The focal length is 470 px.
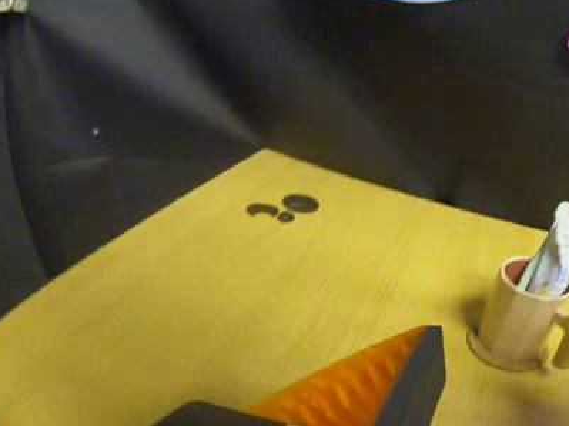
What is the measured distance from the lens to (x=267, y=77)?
2.304 feet

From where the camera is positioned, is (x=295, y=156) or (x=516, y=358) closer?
(x=516, y=358)

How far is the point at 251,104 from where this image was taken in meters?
0.750

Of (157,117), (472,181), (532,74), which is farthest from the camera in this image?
(157,117)

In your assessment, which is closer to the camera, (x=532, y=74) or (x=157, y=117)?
(x=532, y=74)

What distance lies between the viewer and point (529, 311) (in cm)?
37.9

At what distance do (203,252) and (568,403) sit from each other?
443 mm

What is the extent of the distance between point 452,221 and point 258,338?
402 millimetres

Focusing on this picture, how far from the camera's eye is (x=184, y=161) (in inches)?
32.40

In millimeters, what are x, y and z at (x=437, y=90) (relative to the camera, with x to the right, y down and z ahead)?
(208, -195, 589)

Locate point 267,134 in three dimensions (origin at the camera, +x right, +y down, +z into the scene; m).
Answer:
(-0.032, -0.148, 0.793)

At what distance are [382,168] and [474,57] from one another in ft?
0.889

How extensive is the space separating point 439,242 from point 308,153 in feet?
0.943

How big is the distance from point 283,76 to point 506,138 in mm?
363

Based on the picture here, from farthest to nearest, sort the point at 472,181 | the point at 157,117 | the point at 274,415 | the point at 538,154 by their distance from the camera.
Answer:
the point at 157,117 → the point at 472,181 → the point at 538,154 → the point at 274,415

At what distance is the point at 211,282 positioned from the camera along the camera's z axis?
1.713 feet

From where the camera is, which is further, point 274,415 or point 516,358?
point 516,358

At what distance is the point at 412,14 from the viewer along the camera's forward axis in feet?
1.732

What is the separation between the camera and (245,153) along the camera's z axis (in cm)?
82.4

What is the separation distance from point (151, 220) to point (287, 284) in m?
0.210

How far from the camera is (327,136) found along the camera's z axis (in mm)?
743

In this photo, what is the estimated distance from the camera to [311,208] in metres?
0.684

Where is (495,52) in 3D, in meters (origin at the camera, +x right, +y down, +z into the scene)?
(0.262, -0.238, 0.507)
